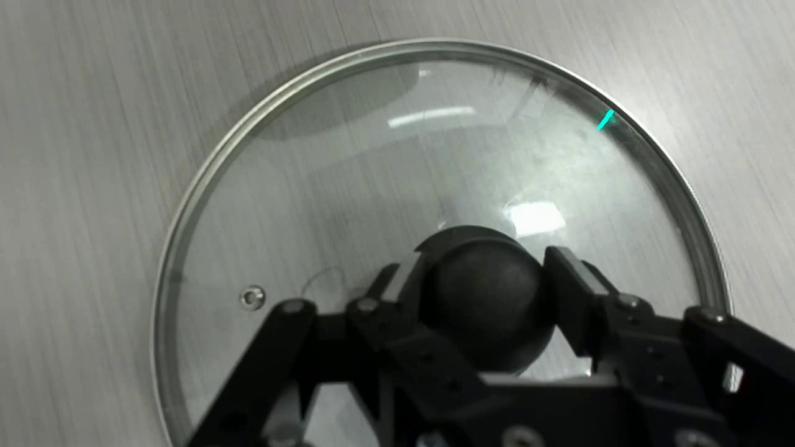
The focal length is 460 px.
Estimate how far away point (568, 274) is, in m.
0.147
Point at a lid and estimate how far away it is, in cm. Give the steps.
Location: (429, 135)
Edge pixels: (159, 274), (663, 151)
Apparent size = sqrt((663 - 159)^2 + (274 - 151)^2) = 519 px
Physical size ≈ 24.3 cm
Distance = focal length * physical size / apparent size = 460 * 24.3 / 519 = 21.5 cm
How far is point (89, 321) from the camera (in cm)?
19.3
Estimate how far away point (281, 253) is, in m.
0.206
